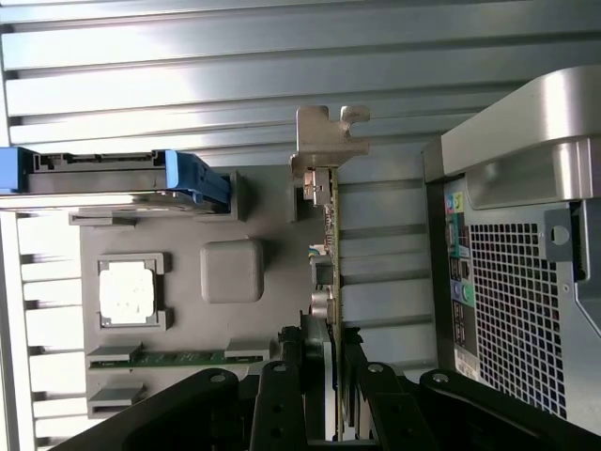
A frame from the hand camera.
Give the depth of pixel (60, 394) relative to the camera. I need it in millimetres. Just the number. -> 322
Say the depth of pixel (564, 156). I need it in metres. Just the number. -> 0.163
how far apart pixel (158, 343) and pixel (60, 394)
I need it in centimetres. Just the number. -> 10.3
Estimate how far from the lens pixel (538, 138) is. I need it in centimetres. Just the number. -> 16.5
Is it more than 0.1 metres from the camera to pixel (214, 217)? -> yep
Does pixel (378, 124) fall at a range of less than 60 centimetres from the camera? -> yep
